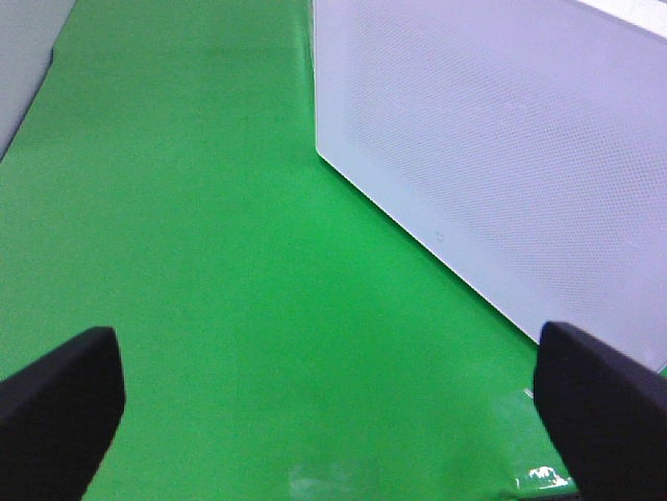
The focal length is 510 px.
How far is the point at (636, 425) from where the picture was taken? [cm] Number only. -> 8.7
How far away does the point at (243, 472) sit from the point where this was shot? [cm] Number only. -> 34.1
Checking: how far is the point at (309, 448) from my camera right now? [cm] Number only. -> 35.1
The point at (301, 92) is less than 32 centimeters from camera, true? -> Nope
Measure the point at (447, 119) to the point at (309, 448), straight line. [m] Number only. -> 0.246
